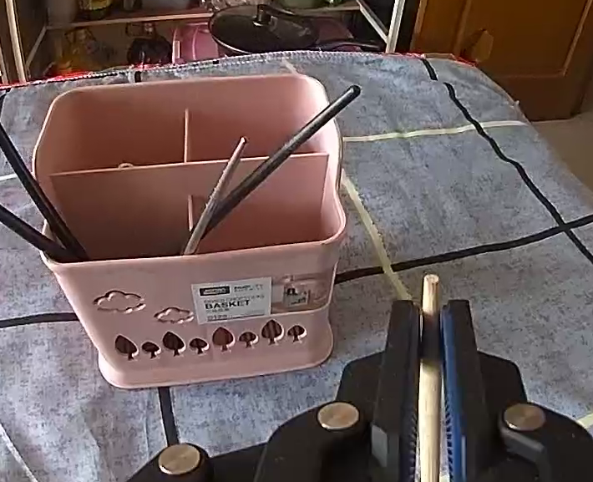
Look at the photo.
Q: what is distance of point (580, 88) to the camera
(Unit: millimeters)
A: 1749 mm.
Q: Let me know the depth of point (250, 18). (Unit: millimeters)
A: 1301 mm.
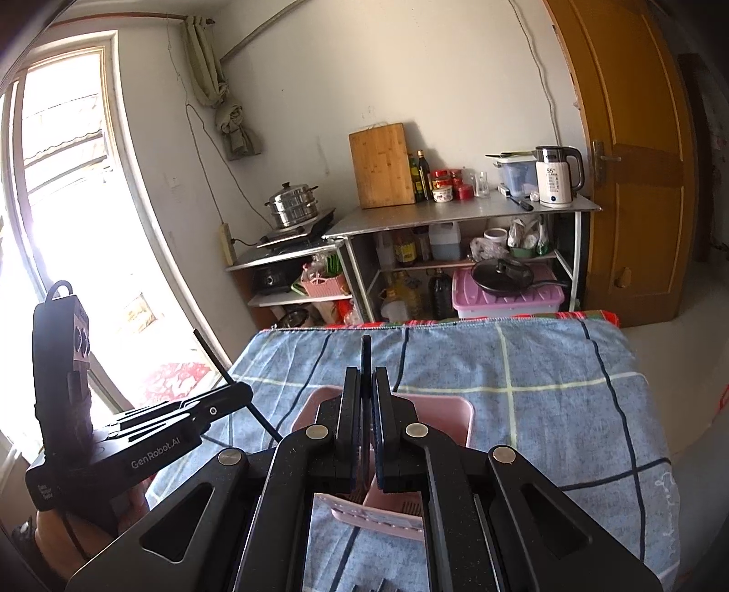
Q: what is distance of point (361, 108) to the camera
(Unit: millimeters)
A: 1246 mm.
Q: Let me know the depth of point (596, 283). (Unit: millimeters)
A: 1019 mm.
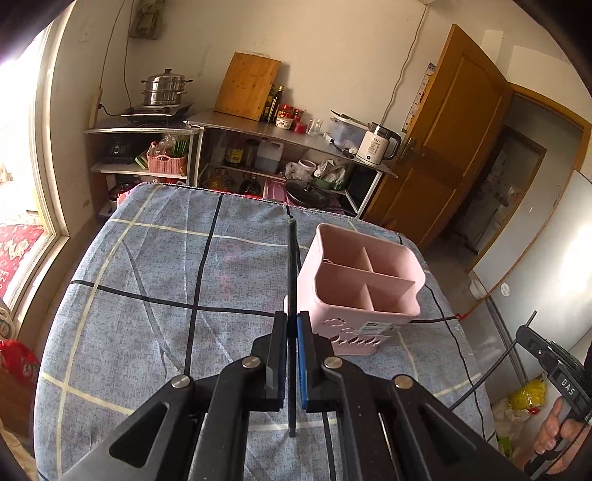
Q: what is distance of point (179, 263) to the camera
(Unit: millimeters)
A: 325 mm.
Q: Let me know the depth of point (450, 225). (Unit: millimeters)
A: 2733 mm.
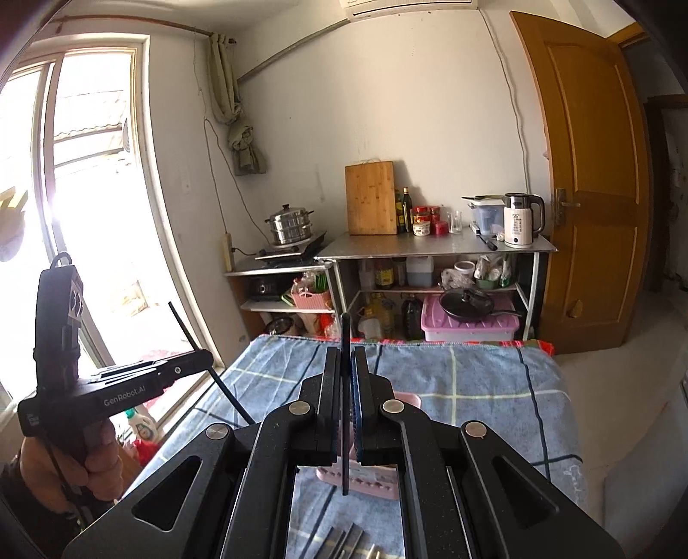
Q: what is distance of point (213, 331) to the camera
(Unit: millimeters)
A: 1510 mm.
Q: Let me know the depth of point (394, 118). (Unit: millimeters)
A: 1321 mm.
